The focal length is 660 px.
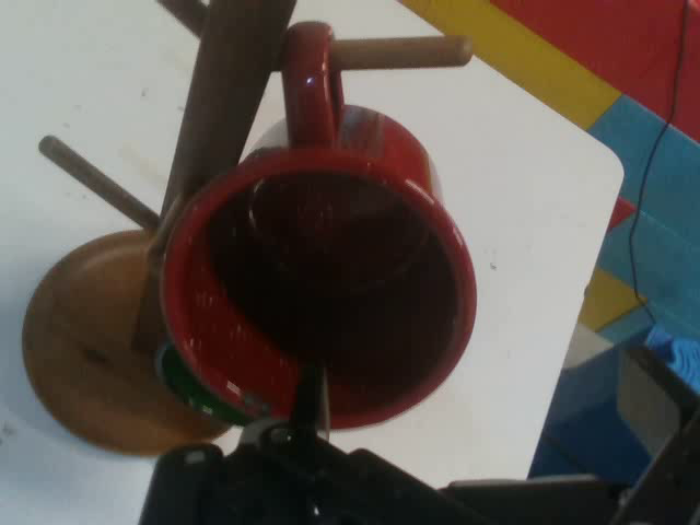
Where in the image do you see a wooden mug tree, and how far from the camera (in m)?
[223,97], 0.222 m

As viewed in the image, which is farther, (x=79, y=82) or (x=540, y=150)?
(x=540, y=150)

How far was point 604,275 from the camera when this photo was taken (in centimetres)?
122.4

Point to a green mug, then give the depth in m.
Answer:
(193, 400), 0.350 m

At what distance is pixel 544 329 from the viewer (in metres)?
0.555

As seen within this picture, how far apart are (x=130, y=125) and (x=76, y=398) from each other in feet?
0.696

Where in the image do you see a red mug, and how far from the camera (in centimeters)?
[329, 286], 30.3 centimeters

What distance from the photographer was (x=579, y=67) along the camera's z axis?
3.090 ft

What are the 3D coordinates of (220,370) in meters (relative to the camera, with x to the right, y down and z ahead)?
(-0.046, 0.038, 0.232)

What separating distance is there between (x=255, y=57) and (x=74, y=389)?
10.61 inches

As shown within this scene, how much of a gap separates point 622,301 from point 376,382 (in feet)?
3.679

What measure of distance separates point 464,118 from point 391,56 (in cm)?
45.8

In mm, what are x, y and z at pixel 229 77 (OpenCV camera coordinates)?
(-39, -60, 215)

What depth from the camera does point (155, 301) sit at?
0.343m

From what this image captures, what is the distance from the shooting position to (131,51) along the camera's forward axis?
53.1cm

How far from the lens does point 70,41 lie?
0.514 metres

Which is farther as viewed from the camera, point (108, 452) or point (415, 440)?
point (415, 440)

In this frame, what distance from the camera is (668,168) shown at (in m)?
1.003

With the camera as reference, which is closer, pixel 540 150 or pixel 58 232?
pixel 58 232

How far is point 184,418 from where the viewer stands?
41.0 cm
